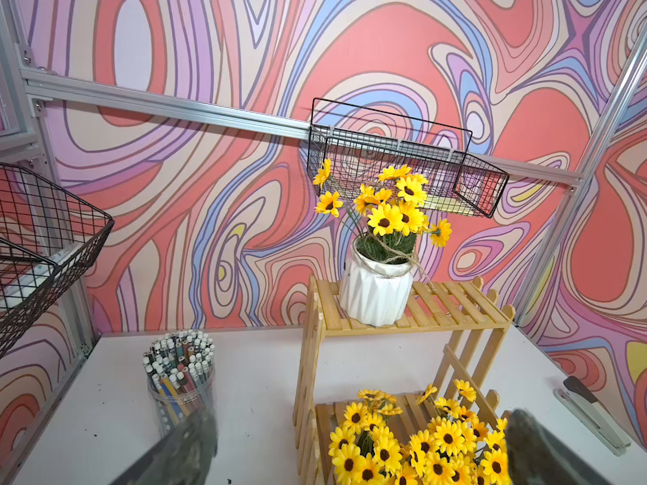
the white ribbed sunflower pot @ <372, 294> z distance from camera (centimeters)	35
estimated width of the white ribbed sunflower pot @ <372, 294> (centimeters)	8
